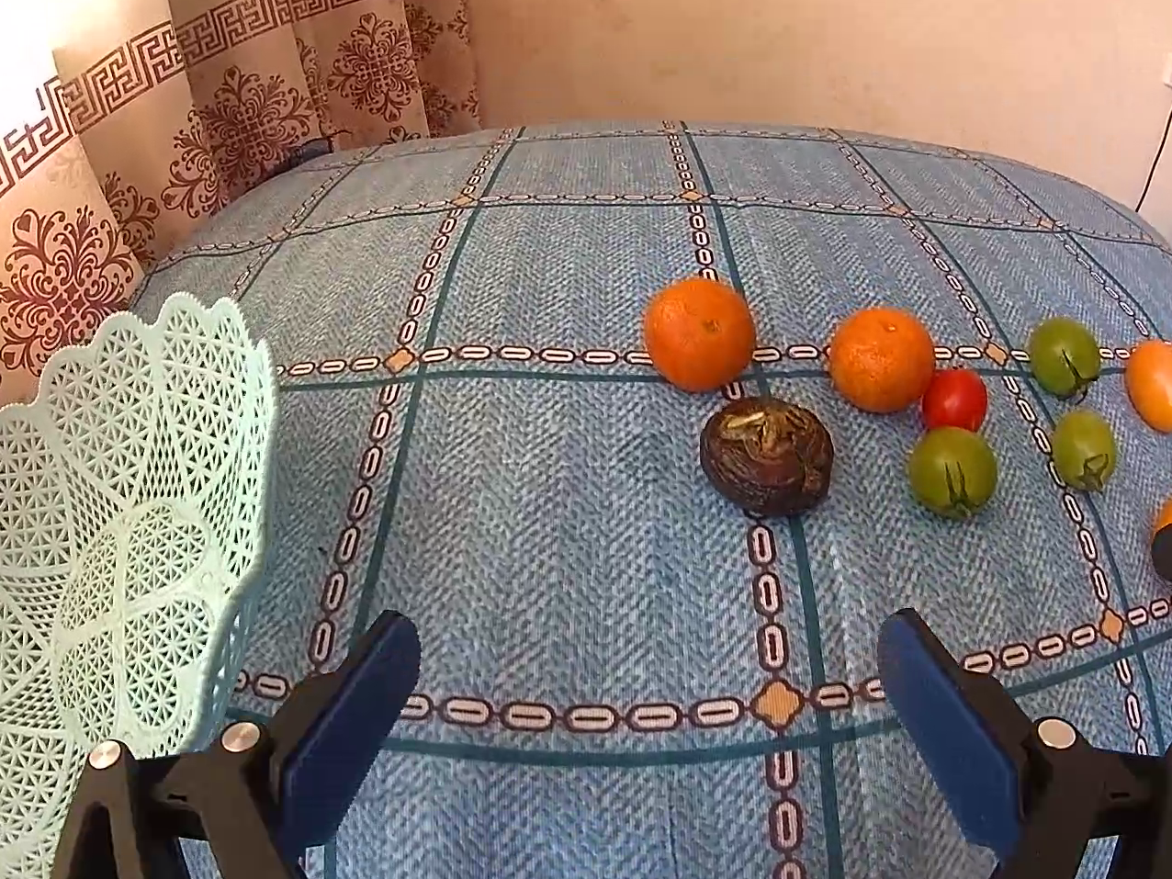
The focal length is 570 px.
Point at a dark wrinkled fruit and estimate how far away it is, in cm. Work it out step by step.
Position in the image: (765, 450)
Opposite edges: (700, 456), (833, 456)
Span in pixels = 833 - 700 = 133 px
True span ≈ 4.0 cm
Depth = focal length * true span / span in pixels = 570 * 4.0 / 133 = 17.1 cm
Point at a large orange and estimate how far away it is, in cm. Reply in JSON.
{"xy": [882, 354], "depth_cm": 17.5}
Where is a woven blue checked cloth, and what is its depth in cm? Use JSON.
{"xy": [647, 811], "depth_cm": 11.7}
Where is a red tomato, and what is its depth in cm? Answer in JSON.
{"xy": [953, 400], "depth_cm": 17.3}
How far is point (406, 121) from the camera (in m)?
0.562
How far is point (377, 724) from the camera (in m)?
0.084
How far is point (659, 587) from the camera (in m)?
0.155
